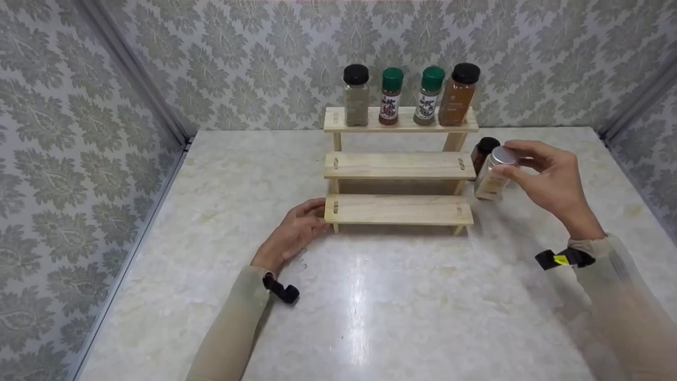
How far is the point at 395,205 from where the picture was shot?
570 millimetres

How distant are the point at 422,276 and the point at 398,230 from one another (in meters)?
0.11

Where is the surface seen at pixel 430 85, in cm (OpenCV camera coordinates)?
(14.8, -17.8, 47.3)

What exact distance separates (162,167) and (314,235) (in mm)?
494

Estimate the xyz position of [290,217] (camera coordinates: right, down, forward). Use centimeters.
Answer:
(-10.7, 5.4, 56.1)

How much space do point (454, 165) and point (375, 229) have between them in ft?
0.68

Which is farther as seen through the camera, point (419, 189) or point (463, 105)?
point (419, 189)

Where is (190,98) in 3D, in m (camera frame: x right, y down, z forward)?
(-0.395, -0.237, 0.718)

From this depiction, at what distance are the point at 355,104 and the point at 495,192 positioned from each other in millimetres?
299

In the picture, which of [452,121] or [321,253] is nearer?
[452,121]

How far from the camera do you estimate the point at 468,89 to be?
1.547 feet

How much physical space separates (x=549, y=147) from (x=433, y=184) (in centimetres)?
26.3

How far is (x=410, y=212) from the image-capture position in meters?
0.56

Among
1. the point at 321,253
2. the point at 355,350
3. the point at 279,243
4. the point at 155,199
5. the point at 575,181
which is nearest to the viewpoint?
the point at 575,181

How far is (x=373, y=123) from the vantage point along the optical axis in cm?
54.5

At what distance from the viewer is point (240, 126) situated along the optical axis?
0.79 m

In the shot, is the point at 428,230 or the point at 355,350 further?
the point at 428,230

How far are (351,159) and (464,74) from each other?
247 mm

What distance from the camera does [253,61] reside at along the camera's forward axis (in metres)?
0.63

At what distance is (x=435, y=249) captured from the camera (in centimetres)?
56.7

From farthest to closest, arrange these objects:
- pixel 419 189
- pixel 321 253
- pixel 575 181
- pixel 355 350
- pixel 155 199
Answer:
pixel 155 199, pixel 419 189, pixel 321 253, pixel 355 350, pixel 575 181

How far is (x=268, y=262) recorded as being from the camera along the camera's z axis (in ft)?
1.68

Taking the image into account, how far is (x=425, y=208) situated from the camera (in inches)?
22.15
